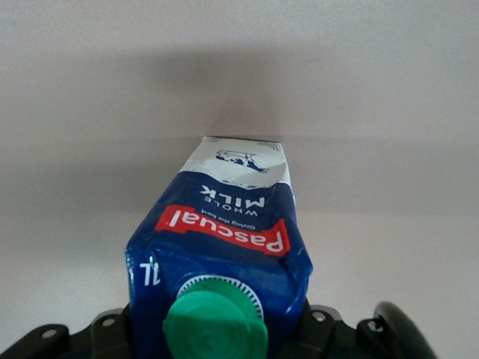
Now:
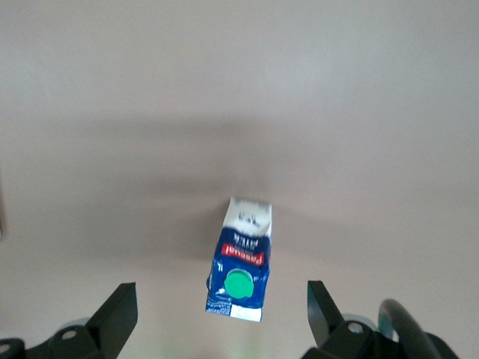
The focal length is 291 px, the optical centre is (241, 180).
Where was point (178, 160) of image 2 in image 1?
[87, 62]
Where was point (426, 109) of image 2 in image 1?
out of view
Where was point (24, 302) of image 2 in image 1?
out of view
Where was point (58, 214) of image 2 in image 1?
out of view
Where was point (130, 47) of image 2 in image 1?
out of view
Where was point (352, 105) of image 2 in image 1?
out of view
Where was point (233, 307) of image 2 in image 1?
out of view
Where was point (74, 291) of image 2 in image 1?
out of view
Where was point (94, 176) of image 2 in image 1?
out of view
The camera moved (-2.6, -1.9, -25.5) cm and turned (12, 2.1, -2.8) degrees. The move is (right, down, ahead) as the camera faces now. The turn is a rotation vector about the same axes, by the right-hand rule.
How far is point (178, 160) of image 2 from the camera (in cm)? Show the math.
Match in image 1: (87, 62)
Lens distortion: small
Without the rotation = (87, 62) rotated by (-12, -2.1, 2.8) degrees = (87, 120)
Parallax in x = 87 - 178 = -91 px
Pixels from centre = 87 - 241 = -154 px
Depth = (focal length × move right - pixels from centre × move ahead) / parallax = (291 × (-2.6) - (-154) × (-25.5)) / (-91) = (-756.6 - 3927) / (-91) = -4683.6 / (-91) = 51.5 cm
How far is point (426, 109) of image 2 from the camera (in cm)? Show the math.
Match in image 1: out of view, so can't triangulate
Estimated depth ≈ 46.7 cm
